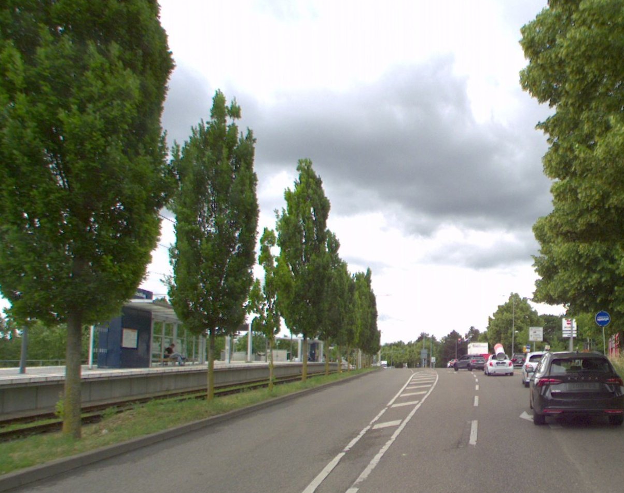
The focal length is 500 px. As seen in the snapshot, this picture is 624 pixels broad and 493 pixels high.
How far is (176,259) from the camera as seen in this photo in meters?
16.4

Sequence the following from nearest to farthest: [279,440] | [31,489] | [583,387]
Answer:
[31,489] < [583,387] < [279,440]

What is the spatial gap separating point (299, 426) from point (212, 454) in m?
2.69

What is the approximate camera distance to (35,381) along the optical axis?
16.9 metres

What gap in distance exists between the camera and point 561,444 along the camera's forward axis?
6718 mm

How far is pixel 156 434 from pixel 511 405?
830 centimetres

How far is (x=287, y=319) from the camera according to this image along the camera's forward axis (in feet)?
84.7

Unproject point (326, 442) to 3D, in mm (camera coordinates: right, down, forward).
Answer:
(212, 3243, 8404)

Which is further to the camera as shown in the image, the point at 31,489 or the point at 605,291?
the point at 605,291

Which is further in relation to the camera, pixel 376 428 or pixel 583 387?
pixel 376 428

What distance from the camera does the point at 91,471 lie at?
24.0 feet

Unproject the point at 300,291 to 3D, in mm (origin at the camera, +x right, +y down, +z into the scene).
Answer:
(-387, 2143, 25321)

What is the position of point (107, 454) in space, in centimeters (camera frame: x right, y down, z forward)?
(-294, 309, 820)

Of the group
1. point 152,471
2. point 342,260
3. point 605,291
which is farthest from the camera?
point 342,260

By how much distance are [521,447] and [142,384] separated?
64.4ft

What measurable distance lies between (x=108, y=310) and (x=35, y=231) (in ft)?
7.14

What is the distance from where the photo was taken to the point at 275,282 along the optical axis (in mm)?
21095

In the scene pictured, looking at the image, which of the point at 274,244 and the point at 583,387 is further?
the point at 274,244

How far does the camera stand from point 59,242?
983 centimetres

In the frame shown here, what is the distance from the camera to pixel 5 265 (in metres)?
9.95

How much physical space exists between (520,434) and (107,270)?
26.4 feet

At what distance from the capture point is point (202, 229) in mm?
17022

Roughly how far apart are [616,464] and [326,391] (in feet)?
50.7
